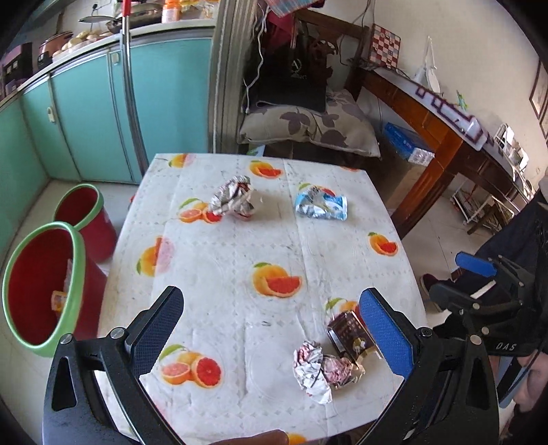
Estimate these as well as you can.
(1) How far is the blue-white snack bag at (322, 205) from where the picture was taken? Roughly is fine. Spell it out.
Solution: Forty-one centimetres.
(2) how far between the cushioned chair at (308, 127) and the fruit-print table at (240, 246)
Roughly is fine. Spell it out.
Solution: Fifty-two centimetres.
(3) How far does the camera sit from the crumpled foil wrapper at (320, 370)? Roughly is fine. Spell it out.
Solution: Nineteen centimetres.
